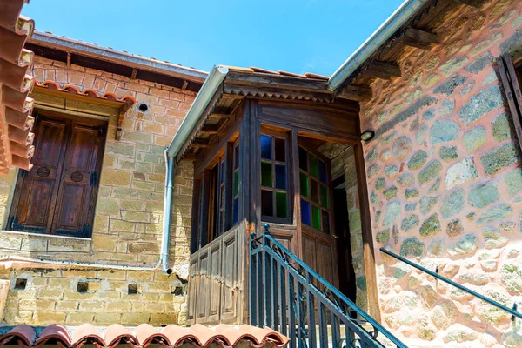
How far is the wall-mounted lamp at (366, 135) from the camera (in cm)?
484.8
